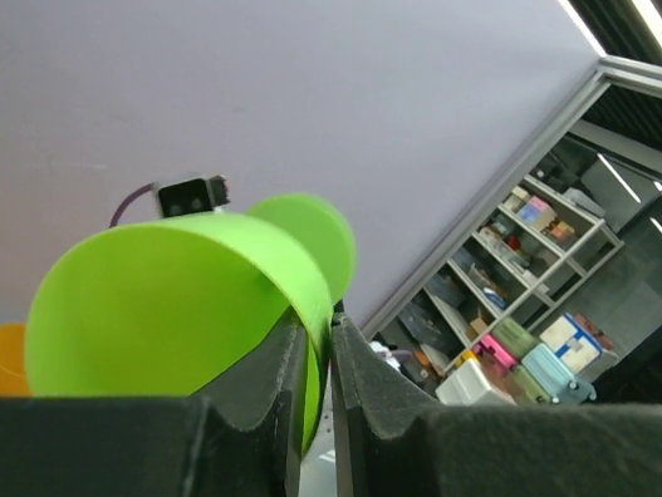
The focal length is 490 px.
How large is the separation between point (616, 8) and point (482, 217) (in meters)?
2.953

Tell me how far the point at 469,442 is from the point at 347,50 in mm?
743

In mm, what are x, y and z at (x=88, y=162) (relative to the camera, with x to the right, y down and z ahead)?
(-345, -122, 687)

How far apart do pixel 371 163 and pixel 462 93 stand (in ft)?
0.604

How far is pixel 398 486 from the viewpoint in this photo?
39 mm

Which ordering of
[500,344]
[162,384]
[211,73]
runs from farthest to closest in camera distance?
[500,344]
[211,73]
[162,384]

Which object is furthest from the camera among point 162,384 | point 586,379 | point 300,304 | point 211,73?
point 586,379

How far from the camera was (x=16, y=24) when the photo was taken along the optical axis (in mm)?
585

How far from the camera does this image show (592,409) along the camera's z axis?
0.115 feet

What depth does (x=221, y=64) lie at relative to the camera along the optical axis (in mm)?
674

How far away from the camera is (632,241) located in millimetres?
4235

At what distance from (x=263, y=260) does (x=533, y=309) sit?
15.208ft

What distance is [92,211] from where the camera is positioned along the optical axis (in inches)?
28.46

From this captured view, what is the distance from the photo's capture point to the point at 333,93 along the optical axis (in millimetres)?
738

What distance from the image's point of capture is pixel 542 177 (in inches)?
197.20

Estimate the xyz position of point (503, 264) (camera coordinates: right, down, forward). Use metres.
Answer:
(1.631, 0.150, 4.691)

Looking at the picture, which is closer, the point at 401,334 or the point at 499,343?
the point at 499,343

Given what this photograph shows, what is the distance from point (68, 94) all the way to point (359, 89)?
1.335ft

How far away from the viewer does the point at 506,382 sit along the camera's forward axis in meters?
3.789

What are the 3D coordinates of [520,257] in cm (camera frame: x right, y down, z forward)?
(181.9, 9.2, 474.5)

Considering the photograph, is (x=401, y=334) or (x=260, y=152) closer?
(x=260, y=152)

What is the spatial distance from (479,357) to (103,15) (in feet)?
13.268

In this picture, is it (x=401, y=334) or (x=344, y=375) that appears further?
(x=401, y=334)
